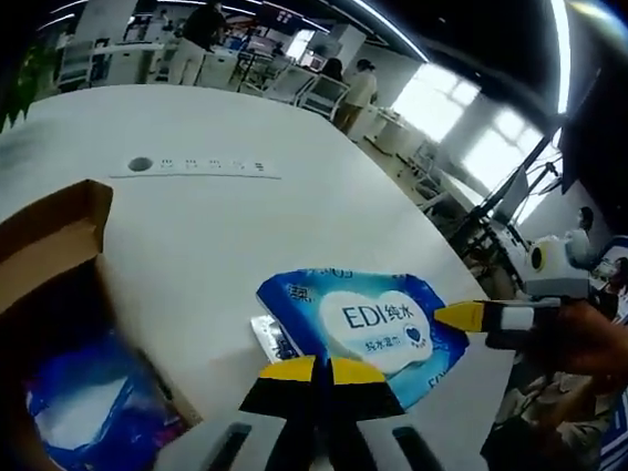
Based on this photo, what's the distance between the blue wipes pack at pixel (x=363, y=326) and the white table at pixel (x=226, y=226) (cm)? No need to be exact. ~21 centimetres
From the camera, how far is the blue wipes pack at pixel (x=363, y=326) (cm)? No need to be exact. ~14 centimetres
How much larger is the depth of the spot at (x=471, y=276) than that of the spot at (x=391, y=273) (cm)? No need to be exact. ~16 centimetres
